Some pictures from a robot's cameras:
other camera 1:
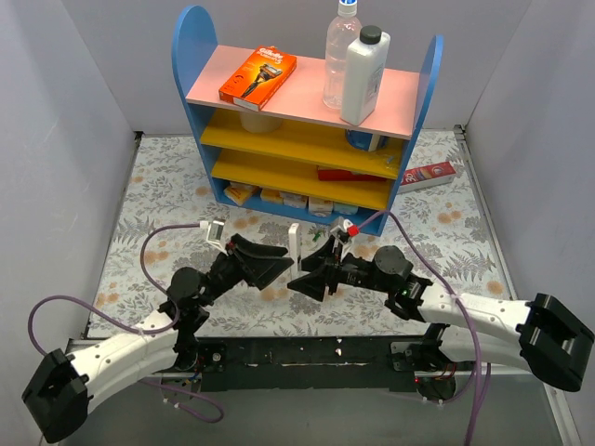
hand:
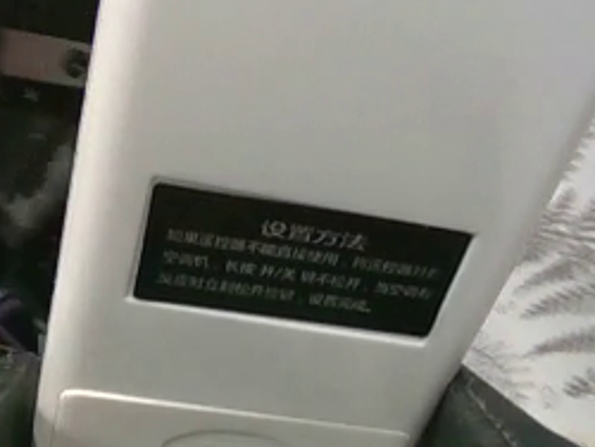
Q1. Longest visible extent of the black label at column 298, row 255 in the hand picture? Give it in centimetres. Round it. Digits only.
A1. 4

